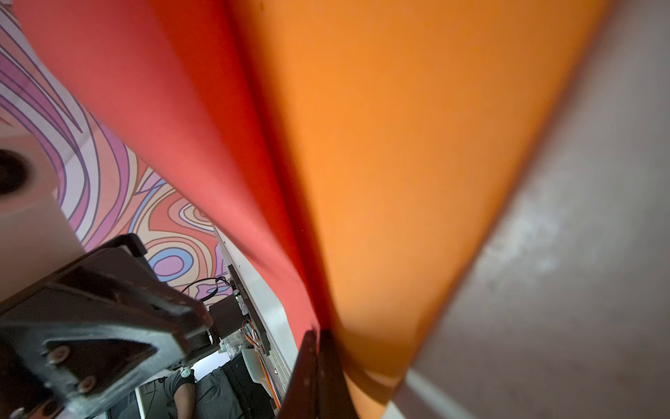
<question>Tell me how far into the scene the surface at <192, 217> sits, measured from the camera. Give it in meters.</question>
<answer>Somewhere near 0.663 m.</answer>
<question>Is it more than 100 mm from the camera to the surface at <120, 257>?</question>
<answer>yep</answer>
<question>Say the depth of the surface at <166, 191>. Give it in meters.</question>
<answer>Roughly 0.613 m from the viewpoint.</answer>
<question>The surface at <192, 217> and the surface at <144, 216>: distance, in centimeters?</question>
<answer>Estimated: 10.8 cm.</answer>
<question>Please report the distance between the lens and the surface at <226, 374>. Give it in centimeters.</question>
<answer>Estimated at 126.7 cm.</answer>
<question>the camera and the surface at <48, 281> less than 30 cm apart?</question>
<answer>yep</answer>
